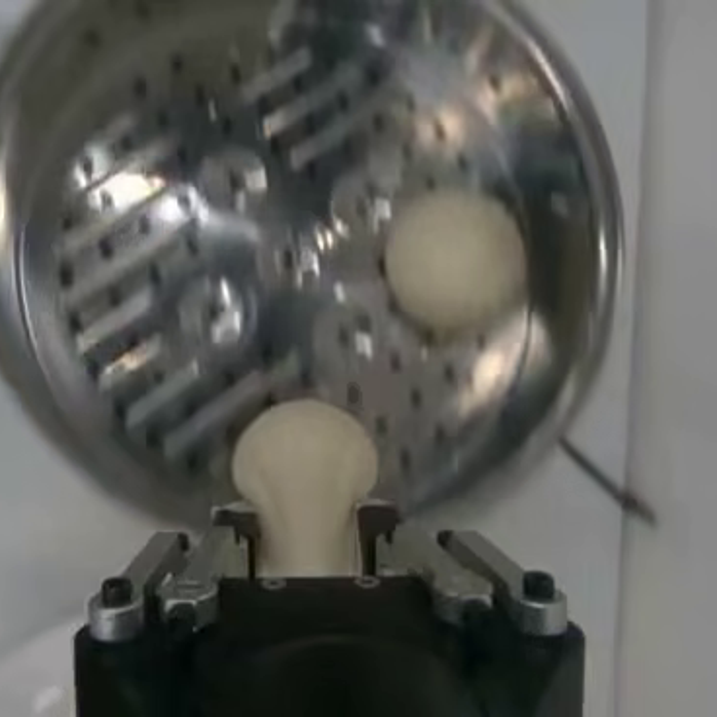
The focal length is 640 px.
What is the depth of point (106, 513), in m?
0.465
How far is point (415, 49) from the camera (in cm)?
34.3
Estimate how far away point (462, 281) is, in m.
0.330
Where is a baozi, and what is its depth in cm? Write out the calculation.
Pixel: (451, 258)
Edges: (436, 189), (473, 334)
Apparent span = √((473 − 436)² + (334 − 189)²) = 150 px
Physical span ≈ 8.0 cm
Depth = focal length × physical span / apparent span = 640 × 8.0 / 150 = 34.1 cm
